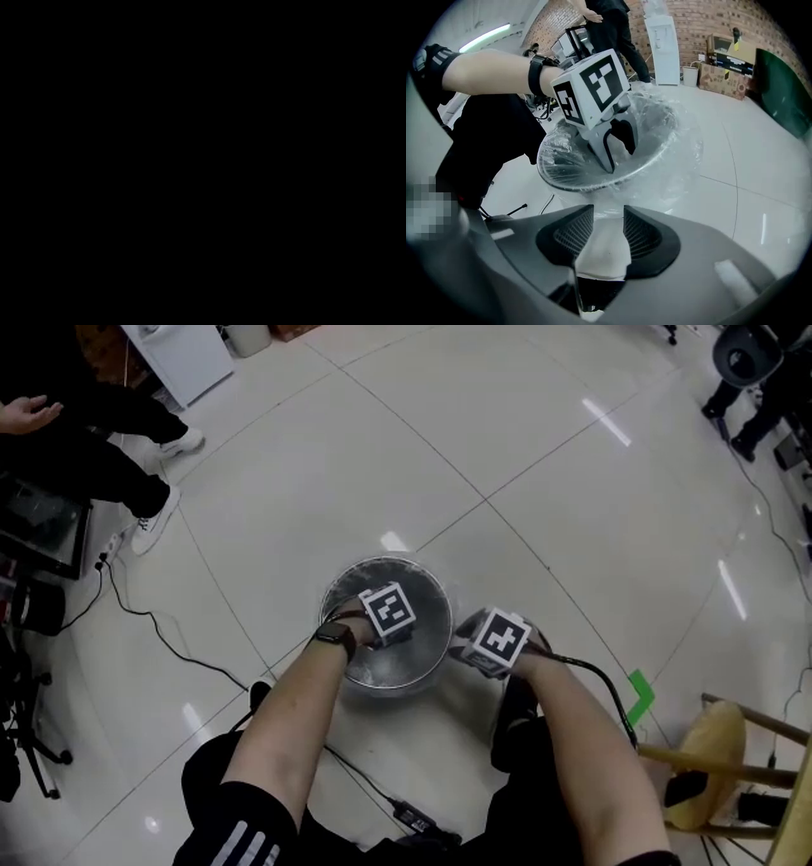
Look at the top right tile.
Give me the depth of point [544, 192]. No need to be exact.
49 cm
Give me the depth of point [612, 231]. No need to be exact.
29 cm
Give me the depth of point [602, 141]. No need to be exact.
17 cm
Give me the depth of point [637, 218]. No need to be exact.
8 cm
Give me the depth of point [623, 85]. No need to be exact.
11 cm
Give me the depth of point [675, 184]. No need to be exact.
31 cm
